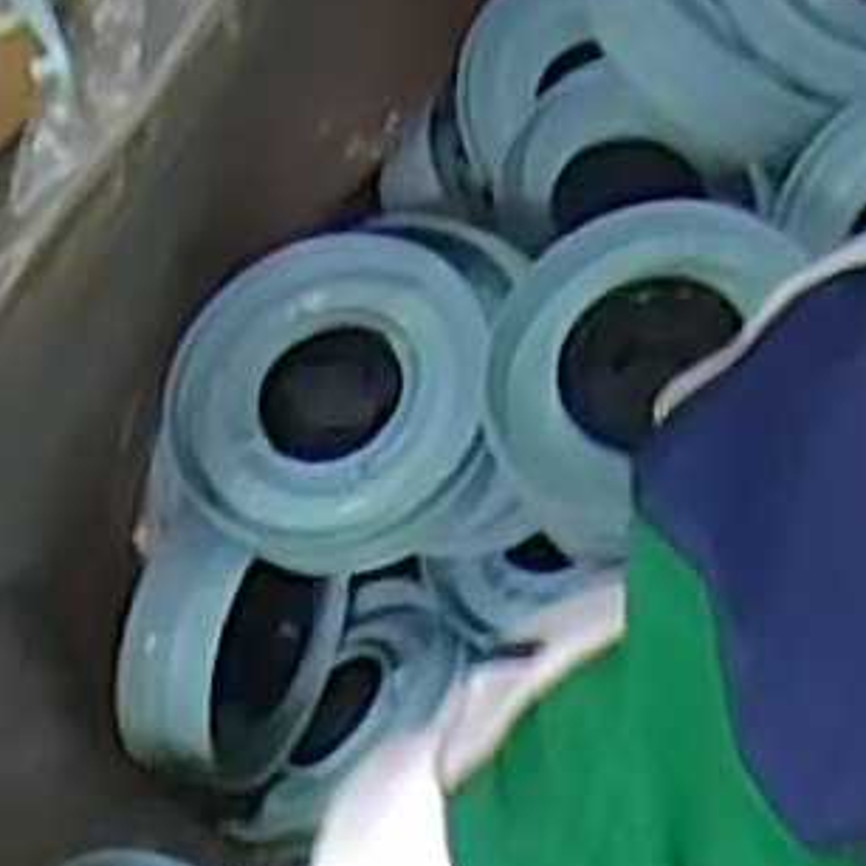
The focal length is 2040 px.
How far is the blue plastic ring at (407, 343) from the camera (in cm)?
81.0
